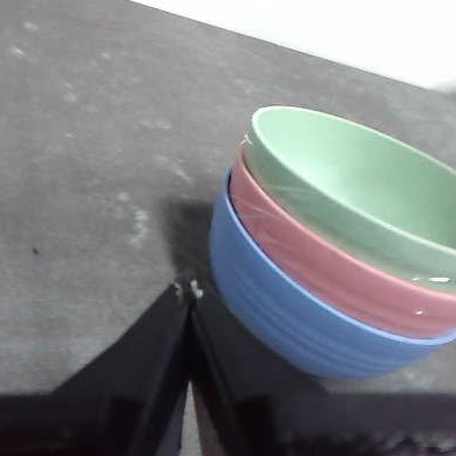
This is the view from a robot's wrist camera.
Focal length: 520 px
For the TCP to aim directly at the round muted pinkish-red bowl at [394, 304], the required in-plane correction is 9 cm to the right and 6 cm down.
The approach-axis offset between the TCP and the green bowl at [370, 192] is 22 cm.
In my own camera frame, to point at the blue bowl at [320, 339] I have to go down.
The left/right displacement of the green bowl at [370, 192] relative to the tool tip is 12 cm to the right.
Relative to the jaws, the side-to-side position of the blue bowl at [320, 339] is 6 cm to the right.
